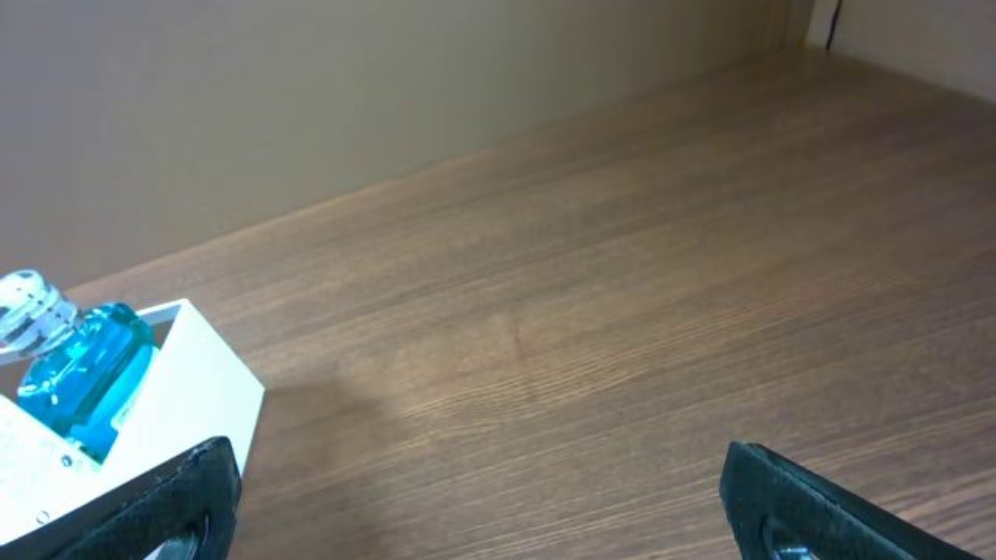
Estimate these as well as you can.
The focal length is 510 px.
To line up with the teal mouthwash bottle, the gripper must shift left.
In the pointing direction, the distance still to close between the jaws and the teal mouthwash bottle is 15.2 centimetres.
